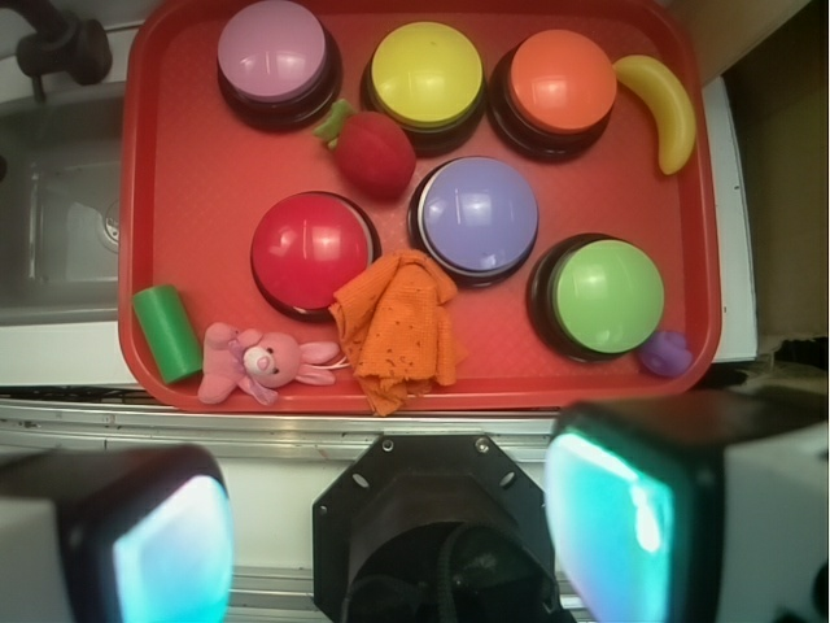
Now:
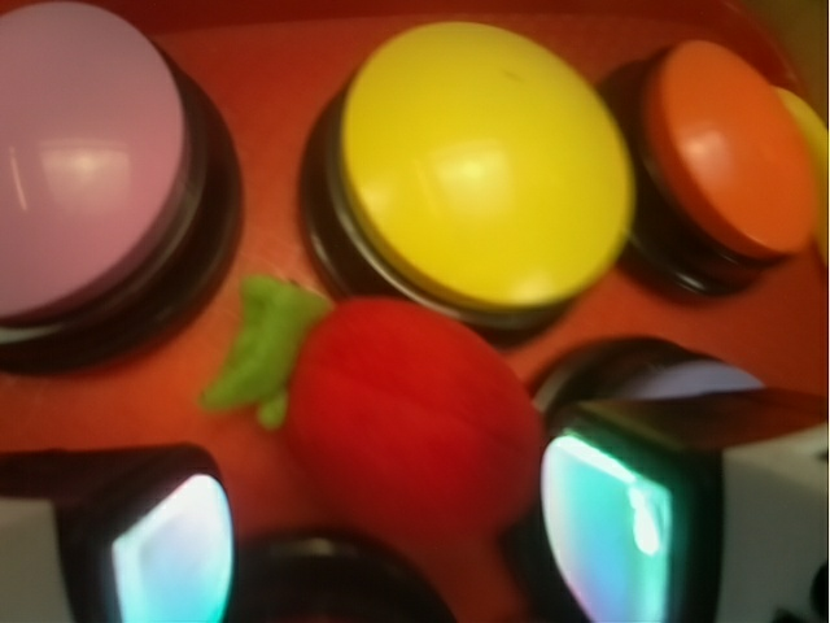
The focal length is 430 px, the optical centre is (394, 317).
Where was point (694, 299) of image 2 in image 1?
[542, 163]
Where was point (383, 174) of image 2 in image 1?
[380, 73]
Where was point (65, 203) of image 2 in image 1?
[285, 69]
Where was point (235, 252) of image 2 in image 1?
[333, 101]
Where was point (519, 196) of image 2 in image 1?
[423, 85]
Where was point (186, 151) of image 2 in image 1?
[322, 59]
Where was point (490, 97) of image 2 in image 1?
[422, 51]
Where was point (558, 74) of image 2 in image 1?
[456, 44]
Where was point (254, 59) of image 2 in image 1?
[357, 29]
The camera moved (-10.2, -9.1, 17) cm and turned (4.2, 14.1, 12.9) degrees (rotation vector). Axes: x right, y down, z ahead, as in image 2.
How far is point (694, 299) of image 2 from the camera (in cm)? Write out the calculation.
Match in image 1: (542, 163)
Lens distortion: too large to triangulate
Depth by eye ≈ 14.6 cm
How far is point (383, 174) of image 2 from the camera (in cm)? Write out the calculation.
Match in image 1: (380, 73)
Lens distortion: small
Corrected for the turn = (380, 73) rotated by (-4.2, -14.1, -12.9) degrees = (222, 122)
Disparity in x = 222 − 383 = -161 px
Pixels from centre = 222 − 394 = -172 px
Depth = (focal length × move right − pixels from centre × move ahead) / disparity = (430 × (-10.2) − (-172) × 17) / (-161) = (-4386 − (-2924)) / (-161) = -1462 / (-161) = 9.1 cm
